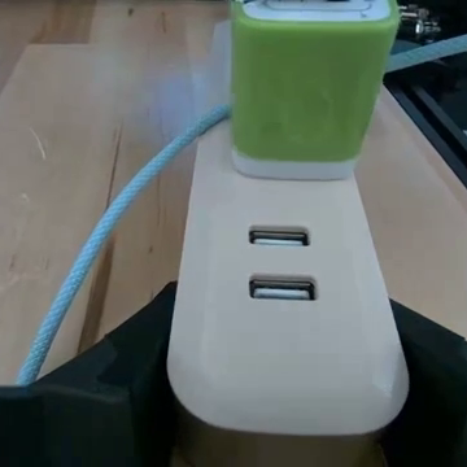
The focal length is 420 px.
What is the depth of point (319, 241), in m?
0.093
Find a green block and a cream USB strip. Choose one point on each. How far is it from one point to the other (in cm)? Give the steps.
Green block: pixel (311, 79), depth ~ 9.4 cm
Cream USB strip: pixel (284, 311), depth ~ 8.1 cm
Offset across the image ~ 5.0 cm
Depth offset = 9.4 - 8.1 = 1.3 cm
Distance = sqrt(offset across the image**2 + depth offset**2) = sqrt(5.0**2 + 1.3**2) = 5.2 cm
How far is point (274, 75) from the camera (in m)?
0.094
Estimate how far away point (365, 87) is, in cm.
9.4
